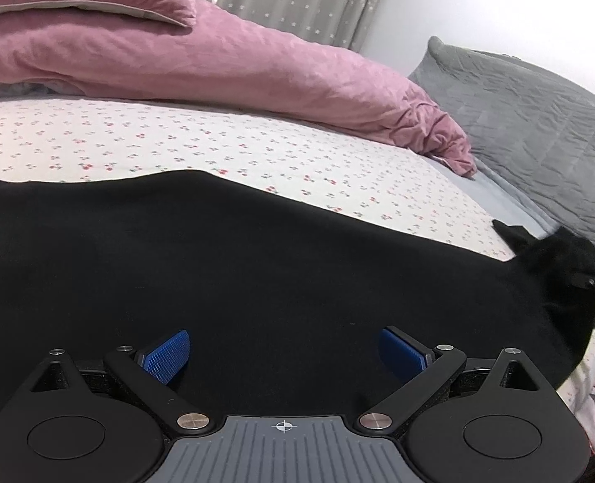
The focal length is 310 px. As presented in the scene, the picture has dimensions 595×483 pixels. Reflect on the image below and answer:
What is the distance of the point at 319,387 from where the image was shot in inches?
5.77

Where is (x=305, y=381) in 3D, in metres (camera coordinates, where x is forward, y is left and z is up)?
(0.148, -0.004, -0.071)

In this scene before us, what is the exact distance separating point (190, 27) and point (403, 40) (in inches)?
73.40

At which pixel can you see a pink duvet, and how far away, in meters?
[201, 62], 0.491 meters

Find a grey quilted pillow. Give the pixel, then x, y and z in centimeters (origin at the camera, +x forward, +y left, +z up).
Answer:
(535, 121), at (93.5, -97.7, 50.5)

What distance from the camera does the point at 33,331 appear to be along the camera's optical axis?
0.109 metres

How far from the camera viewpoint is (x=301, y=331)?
6.96 inches

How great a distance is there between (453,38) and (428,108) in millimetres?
1075

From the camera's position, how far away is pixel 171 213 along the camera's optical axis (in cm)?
21.3

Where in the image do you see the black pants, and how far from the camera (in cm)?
[222, 266], 19.7 cm

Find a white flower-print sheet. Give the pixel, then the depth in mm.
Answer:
(210, 142), 405 mm

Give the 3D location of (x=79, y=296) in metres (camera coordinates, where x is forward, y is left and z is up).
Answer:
(0.136, 0.116, -0.029)

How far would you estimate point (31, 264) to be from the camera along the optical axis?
133 millimetres

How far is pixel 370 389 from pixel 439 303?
125 millimetres

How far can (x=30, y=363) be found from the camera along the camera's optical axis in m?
0.096

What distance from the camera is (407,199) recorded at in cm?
48.0

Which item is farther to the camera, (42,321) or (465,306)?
(465,306)

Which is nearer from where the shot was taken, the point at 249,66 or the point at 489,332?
the point at 489,332

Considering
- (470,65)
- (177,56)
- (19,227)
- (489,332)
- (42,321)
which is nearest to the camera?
(42,321)

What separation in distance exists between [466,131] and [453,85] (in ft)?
0.996

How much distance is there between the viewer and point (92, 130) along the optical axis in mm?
331
